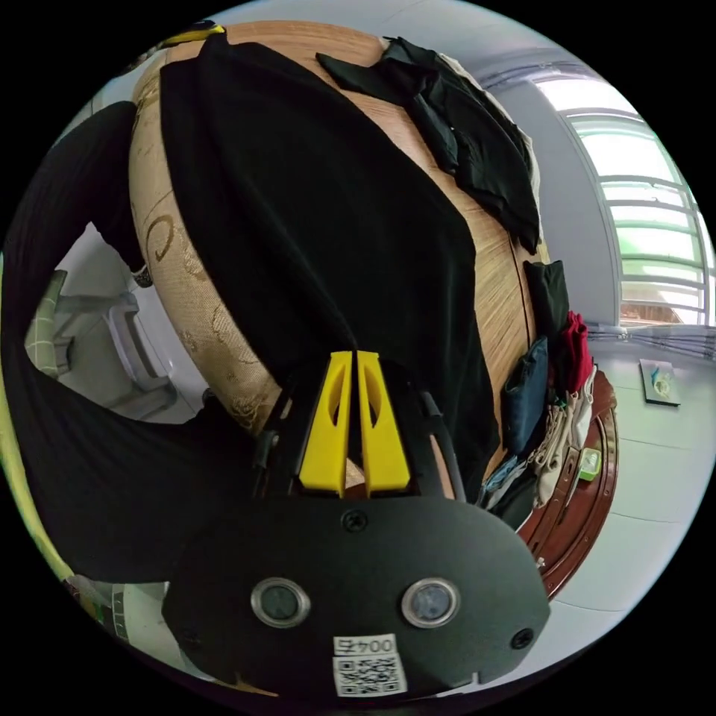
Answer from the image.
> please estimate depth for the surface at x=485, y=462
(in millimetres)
419 mm
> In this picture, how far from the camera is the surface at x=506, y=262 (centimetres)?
56.7 cm
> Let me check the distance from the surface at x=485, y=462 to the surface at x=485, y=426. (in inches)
3.8 in
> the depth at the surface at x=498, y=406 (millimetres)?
606 mm
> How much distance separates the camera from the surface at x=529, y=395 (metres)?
0.627 m
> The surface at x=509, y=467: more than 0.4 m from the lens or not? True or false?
True
